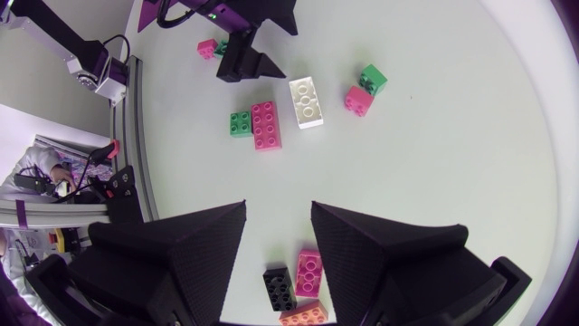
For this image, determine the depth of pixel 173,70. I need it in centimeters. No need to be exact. 35 cm
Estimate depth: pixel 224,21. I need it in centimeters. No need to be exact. 18 cm
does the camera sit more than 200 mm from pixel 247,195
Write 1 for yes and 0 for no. 1
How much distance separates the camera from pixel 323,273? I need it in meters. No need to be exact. 0.24 m
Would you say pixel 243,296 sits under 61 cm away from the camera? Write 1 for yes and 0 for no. 1
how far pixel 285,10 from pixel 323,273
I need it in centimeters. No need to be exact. 35 cm
